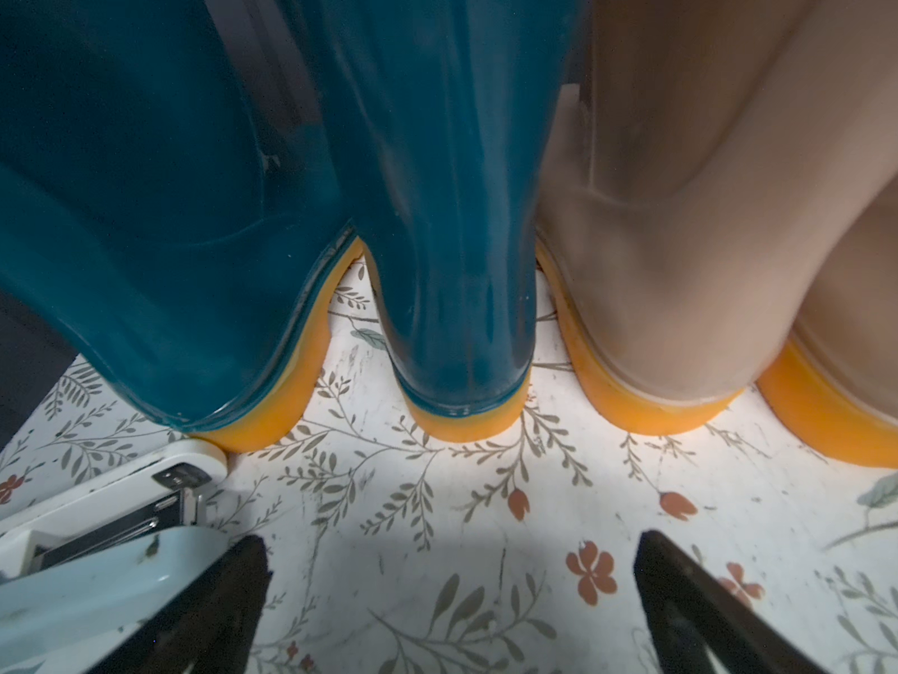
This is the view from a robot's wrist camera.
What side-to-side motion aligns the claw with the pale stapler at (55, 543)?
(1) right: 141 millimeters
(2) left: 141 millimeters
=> (2) left: 141 millimeters
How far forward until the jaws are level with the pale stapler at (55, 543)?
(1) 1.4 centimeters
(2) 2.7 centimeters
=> (2) 2.7 centimeters
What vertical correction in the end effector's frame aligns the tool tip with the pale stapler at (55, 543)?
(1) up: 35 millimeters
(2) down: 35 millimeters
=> (2) down: 35 millimeters
